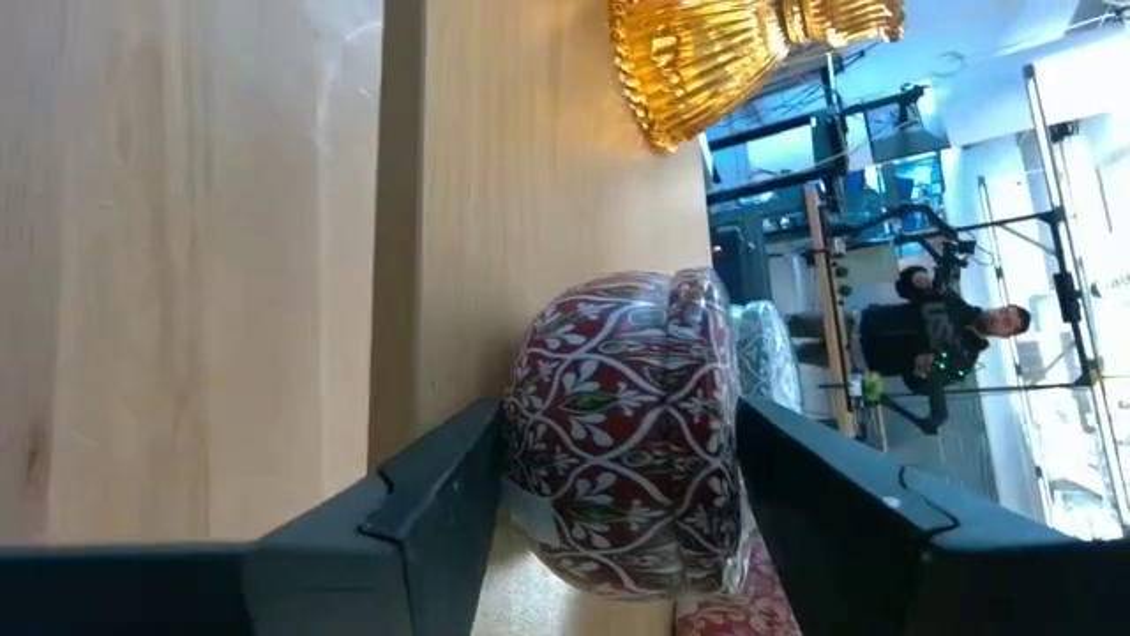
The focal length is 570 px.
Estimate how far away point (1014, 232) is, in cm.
308.3
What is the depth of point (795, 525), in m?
0.083
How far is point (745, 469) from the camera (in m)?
0.099
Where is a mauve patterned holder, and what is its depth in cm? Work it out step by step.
Position in the image: (618, 433)
Opposite edges: (613, 274), (631, 597)
Apparent size = √((631 - 613)² + (597 - 274)²) = 324 px
True size ≈ 5.4 cm
Distance from the camera = focal length × true size / apparent size = 570 × 5.4 / 324 = 9.5 cm
